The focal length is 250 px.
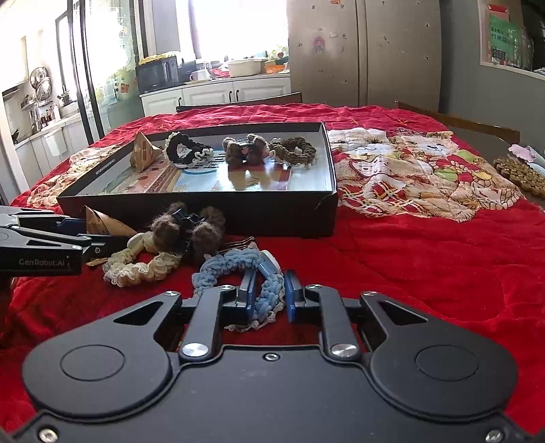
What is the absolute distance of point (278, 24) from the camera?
1.767 metres

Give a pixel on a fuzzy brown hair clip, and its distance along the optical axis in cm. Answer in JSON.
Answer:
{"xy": [187, 232], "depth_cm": 17.6}

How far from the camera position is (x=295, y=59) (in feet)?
4.094

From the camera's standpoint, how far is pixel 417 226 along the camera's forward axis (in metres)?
0.203

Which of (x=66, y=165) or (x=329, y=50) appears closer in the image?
(x=66, y=165)

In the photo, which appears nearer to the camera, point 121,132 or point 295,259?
point 295,259

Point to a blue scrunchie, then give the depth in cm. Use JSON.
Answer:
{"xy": [238, 262], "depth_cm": 15.3}

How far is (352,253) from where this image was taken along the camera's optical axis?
18.6 centimetres

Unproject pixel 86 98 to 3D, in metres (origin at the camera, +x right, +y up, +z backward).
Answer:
(-1.436, 0.903, -1.432)

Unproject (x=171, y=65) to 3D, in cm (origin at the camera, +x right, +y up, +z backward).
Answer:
(-81.2, 122.3, -171.0)

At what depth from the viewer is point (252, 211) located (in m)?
0.200

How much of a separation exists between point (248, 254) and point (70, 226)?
183mm

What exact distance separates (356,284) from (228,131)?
31.3cm

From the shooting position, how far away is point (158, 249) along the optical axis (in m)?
0.185

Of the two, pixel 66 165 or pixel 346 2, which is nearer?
pixel 66 165

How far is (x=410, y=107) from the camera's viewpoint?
25.04 inches

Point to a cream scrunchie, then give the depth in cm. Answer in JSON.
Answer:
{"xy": [143, 269], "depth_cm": 16.3}

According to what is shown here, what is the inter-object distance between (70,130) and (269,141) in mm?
2833

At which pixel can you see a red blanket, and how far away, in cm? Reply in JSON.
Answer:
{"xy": [408, 258], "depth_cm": 17.3}

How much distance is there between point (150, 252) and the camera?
19.8 cm

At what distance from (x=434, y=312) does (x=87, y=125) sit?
7.181 feet
